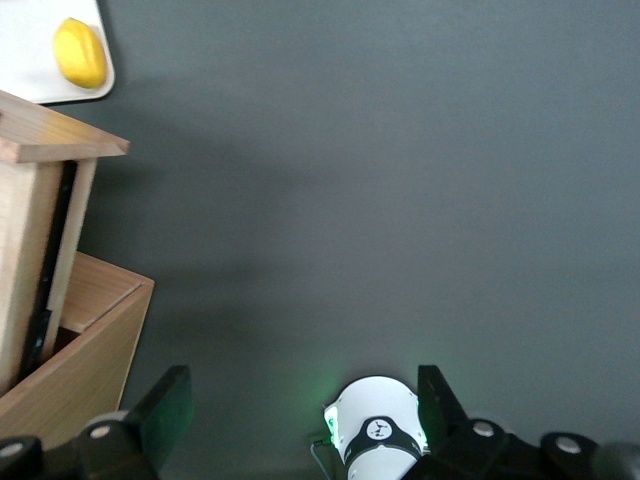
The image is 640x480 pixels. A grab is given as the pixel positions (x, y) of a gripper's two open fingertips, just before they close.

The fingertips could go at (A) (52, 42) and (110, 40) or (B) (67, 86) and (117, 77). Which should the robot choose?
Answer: A

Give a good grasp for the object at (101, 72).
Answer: [[52, 58], [115, 55]]

